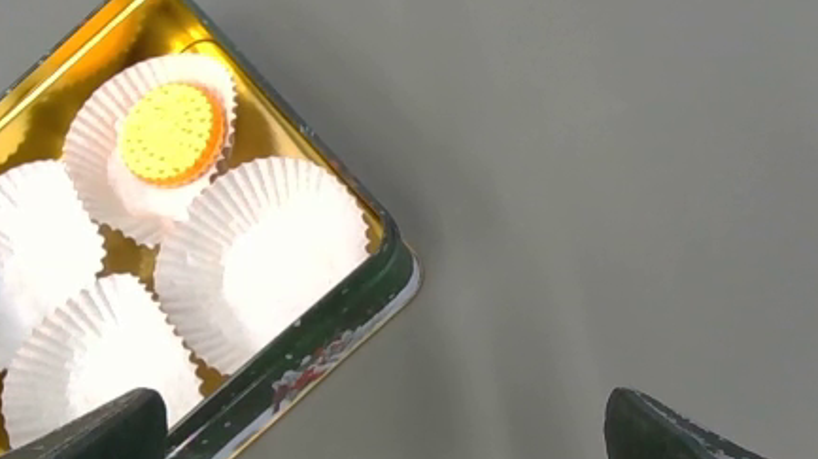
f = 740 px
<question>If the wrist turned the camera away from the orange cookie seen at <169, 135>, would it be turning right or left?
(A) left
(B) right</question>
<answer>B</answer>
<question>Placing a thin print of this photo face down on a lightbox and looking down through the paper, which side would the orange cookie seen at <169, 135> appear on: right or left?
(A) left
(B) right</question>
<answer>B</answer>
